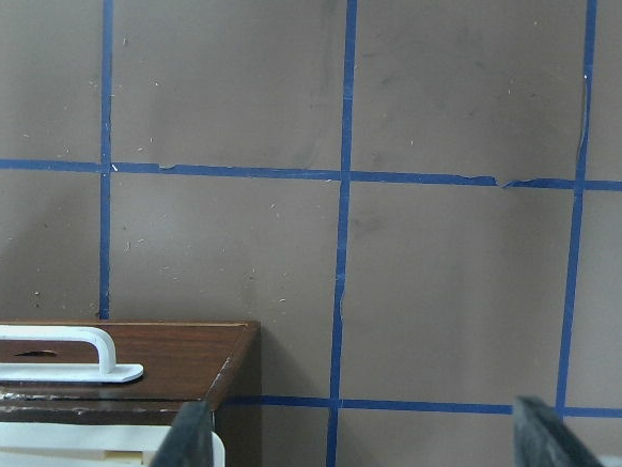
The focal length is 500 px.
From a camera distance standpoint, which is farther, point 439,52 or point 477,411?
point 477,411

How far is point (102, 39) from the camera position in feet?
1.638

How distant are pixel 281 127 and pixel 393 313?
223 mm

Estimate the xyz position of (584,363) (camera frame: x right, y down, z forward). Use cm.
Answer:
(28.6, 13.7, 51.4)

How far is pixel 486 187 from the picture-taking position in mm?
501

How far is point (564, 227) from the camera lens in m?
0.502

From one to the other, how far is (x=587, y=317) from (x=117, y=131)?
520mm

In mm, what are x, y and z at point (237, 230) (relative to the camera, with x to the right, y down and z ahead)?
(-75, -3, 512)

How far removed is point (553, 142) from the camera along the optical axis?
0.495m

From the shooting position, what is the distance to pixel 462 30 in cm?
48.8

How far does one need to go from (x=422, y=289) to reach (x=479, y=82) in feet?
0.708

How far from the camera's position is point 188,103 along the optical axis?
502mm

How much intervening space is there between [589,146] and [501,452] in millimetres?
332

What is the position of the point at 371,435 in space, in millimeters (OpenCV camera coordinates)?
(64, 215, 527)

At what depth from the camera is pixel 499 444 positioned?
1.719 ft

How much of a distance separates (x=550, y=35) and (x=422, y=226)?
0.226 metres

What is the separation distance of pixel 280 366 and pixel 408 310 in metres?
0.146

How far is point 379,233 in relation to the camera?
50.8 cm

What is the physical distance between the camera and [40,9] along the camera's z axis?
1.635ft
